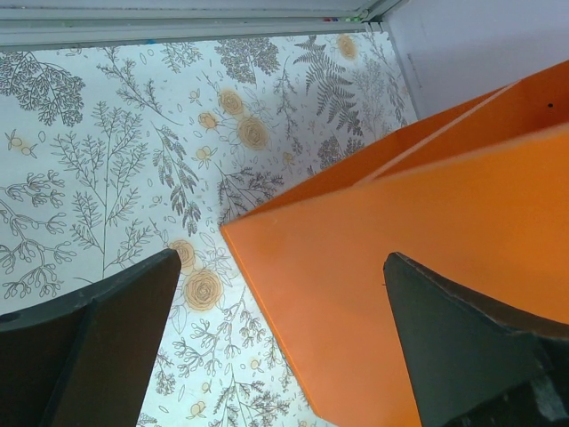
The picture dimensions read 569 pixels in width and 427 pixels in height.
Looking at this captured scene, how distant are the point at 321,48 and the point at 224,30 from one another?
14.9cm

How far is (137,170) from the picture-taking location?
1.036 feet

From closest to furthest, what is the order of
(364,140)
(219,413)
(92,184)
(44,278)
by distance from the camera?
(44,278), (92,184), (219,413), (364,140)

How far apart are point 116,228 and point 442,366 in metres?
0.281

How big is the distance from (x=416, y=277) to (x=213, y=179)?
27.9 centimetres

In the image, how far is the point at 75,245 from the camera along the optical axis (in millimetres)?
279

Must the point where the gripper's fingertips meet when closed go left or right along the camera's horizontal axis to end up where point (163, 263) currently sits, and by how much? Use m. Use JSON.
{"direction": "left", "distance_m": 0.045}

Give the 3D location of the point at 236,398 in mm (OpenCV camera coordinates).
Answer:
(-50, 177, 339)

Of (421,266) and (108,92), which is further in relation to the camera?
(108,92)

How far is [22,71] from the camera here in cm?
27.5

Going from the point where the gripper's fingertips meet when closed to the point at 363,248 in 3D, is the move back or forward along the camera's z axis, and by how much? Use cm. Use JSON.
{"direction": "forward", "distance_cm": 7.5}

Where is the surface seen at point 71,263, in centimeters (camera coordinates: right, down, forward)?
(-17.3, 3.7, 27.5)

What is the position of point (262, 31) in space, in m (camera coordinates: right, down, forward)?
(-0.031, -0.237, 0.436)

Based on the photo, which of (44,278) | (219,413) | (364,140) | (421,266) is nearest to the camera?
(421,266)

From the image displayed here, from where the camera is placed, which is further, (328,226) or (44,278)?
(44,278)

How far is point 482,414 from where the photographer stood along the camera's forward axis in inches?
2.99

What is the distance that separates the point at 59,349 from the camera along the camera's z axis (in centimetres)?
7.7

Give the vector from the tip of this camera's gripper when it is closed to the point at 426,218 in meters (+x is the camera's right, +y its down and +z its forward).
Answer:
(0.077, -0.019, 0.031)

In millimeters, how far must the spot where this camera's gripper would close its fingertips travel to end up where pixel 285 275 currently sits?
156

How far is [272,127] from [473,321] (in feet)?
1.198

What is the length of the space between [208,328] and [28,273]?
0.155 meters

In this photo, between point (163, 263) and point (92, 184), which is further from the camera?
point (92, 184)

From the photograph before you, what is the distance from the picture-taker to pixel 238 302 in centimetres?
35.6

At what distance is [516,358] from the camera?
0.063 meters

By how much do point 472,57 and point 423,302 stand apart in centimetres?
56.8

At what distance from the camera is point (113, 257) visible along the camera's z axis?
0.965ft

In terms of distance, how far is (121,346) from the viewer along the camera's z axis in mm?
104
